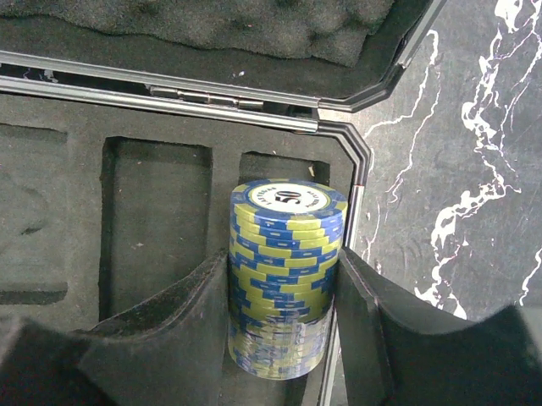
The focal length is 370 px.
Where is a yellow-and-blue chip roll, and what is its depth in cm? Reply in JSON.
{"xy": [288, 225], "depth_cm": 11.4}
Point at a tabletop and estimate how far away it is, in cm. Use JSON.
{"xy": [522, 169], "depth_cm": 25.0}
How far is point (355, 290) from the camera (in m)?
0.096
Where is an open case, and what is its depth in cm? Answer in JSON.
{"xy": [353, 152], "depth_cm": 16.2}
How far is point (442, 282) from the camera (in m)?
0.252
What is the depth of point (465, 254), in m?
0.252
